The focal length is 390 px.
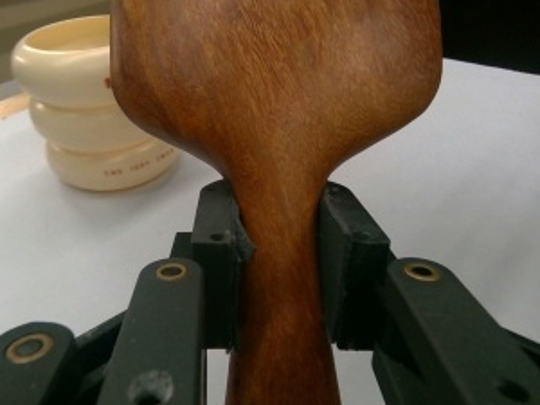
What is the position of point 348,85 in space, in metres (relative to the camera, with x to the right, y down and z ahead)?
(0.016, -0.025, 0.085)

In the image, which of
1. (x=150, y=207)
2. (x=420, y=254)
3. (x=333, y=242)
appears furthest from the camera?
(x=150, y=207)

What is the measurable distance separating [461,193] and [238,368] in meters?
0.247

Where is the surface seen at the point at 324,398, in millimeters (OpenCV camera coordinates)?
(11, 39, 78)

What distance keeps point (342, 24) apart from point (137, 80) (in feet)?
0.150

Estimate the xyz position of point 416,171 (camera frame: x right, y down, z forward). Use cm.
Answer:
(10.8, -2.3, 30.2)

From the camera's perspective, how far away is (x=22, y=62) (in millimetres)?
225

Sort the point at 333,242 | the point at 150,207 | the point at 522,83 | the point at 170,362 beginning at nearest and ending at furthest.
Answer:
the point at 170,362 → the point at 333,242 → the point at 150,207 → the point at 522,83

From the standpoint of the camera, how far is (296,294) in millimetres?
80

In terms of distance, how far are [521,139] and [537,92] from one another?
3.99 inches

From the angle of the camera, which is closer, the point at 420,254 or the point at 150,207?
the point at 420,254

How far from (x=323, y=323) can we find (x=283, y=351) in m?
0.010

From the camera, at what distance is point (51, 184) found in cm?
28.2

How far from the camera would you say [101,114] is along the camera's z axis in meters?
0.236

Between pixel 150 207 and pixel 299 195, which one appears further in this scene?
pixel 150 207

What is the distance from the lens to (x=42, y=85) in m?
0.223

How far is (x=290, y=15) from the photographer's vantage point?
83mm

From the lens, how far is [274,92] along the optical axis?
8.3 cm

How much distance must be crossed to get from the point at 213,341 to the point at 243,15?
67 mm

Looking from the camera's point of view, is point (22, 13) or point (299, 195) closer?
point (299, 195)

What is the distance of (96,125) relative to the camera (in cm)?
23.8

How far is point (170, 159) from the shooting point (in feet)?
0.930

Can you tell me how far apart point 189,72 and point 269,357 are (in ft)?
0.202
